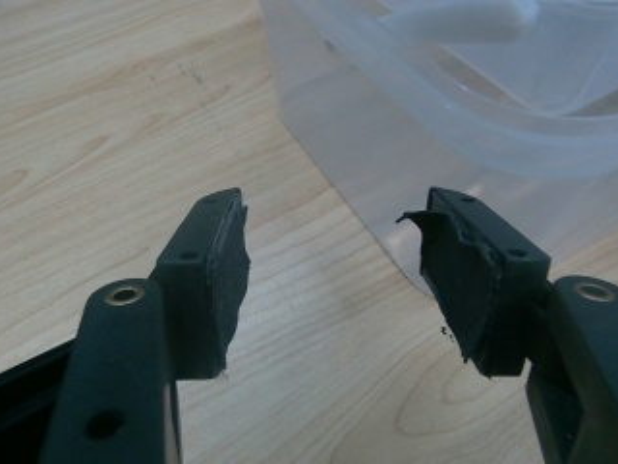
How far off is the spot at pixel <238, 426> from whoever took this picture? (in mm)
163 mm.
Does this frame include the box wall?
Yes.
